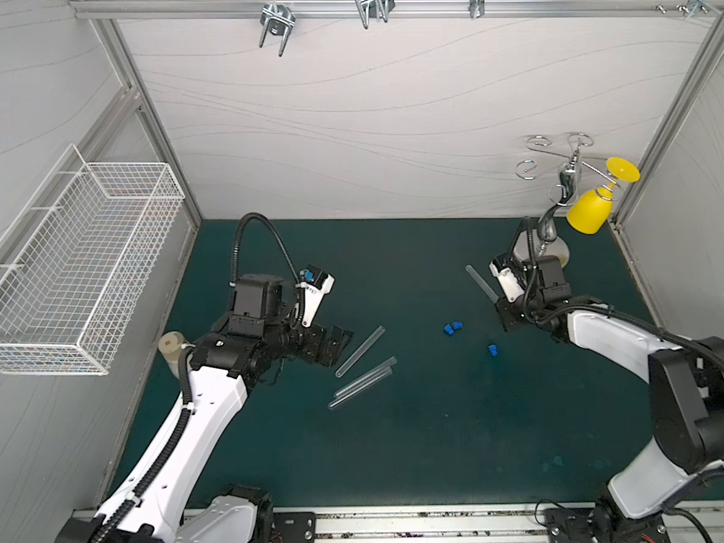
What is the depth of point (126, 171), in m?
0.778
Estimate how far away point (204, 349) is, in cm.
55.0
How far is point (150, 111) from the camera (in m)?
0.981
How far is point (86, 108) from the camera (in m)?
0.815
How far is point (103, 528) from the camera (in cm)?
39.4
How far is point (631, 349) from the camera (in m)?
0.563
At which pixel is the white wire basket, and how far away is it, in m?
(77, 262), 0.727 m
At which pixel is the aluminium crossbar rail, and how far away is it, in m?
(645, 4), 0.830 m
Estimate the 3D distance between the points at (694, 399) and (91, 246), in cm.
89.3
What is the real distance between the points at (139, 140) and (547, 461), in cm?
108.4
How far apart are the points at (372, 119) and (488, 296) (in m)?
0.482
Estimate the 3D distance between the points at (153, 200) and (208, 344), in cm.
30.1
